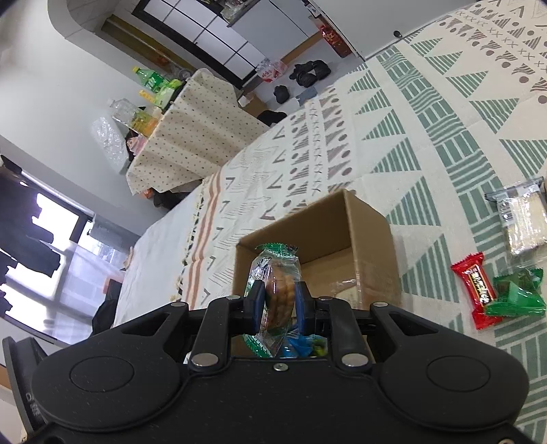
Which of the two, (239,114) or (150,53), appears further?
(150,53)

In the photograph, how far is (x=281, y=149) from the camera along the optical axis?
1.849ft

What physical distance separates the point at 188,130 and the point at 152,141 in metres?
0.130

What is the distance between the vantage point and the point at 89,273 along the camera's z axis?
6.851 ft

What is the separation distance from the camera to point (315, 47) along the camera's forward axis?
195.4cm

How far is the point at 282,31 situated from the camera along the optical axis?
1983 millimetres

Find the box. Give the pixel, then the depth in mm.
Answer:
(368, 236), 191 mm

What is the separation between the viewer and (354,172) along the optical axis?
0.351 m

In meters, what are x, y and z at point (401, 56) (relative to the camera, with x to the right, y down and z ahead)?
(0.240, -0.333, 0.382)

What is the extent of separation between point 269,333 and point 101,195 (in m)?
1.711

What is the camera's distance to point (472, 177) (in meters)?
0.213

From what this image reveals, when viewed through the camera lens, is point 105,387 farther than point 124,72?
No

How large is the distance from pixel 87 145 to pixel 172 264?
4.469ft

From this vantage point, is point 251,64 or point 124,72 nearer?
point 124,72

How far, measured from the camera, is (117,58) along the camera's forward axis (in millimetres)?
1217

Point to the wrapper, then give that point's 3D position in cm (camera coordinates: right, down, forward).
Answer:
[275, 270], at (-0.2, 2.4, 13.5)

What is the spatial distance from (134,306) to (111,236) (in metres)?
1.435

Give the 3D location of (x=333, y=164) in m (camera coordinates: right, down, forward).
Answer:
(0.086, -0.098, 0.400)

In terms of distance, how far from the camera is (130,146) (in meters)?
1.057
